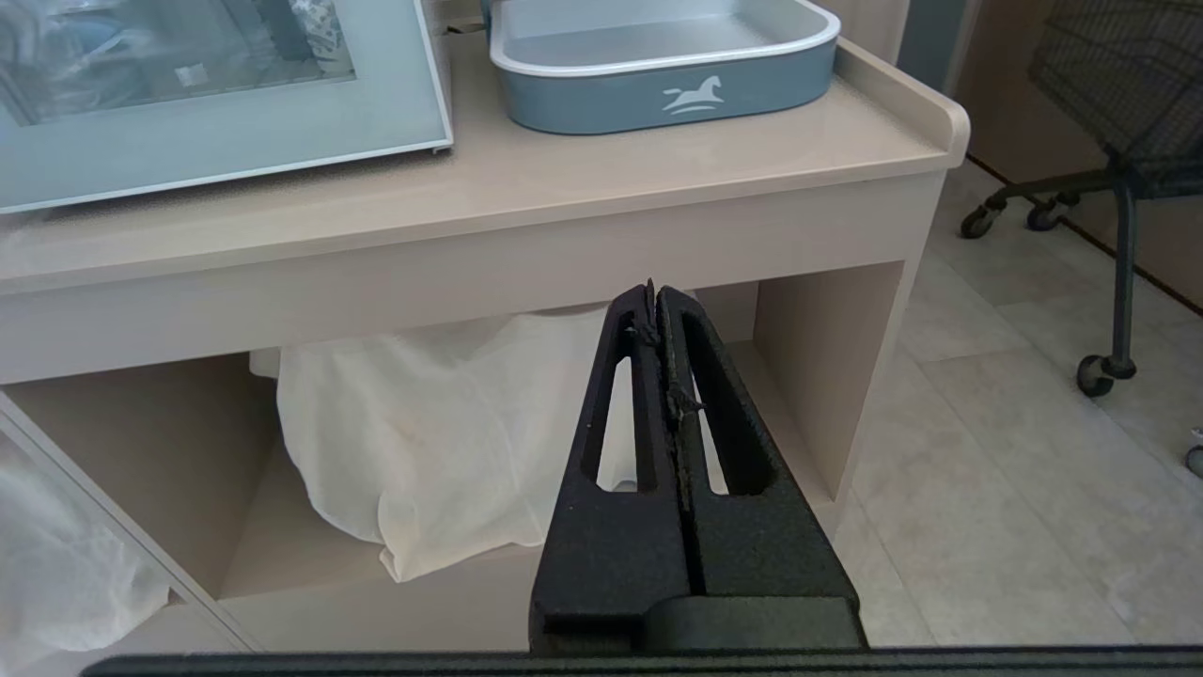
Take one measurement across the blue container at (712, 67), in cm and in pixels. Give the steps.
Physical size: about 31.2 cm
Edges: (498, 67), (833, 67)
Size in the image = 833 - 498 = 335 px
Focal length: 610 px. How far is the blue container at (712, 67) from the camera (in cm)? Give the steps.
Depth = focal length * physical size / size in the image = 610 * 31.2 / 335 = 56.8 cm
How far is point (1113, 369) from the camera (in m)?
1.31
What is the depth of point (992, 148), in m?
2.13
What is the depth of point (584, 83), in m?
0.53
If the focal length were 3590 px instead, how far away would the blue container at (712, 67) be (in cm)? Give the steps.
Depth = focal length * physical size / size in the image = 3590 * 31.2 / 335 = 334.4 cm
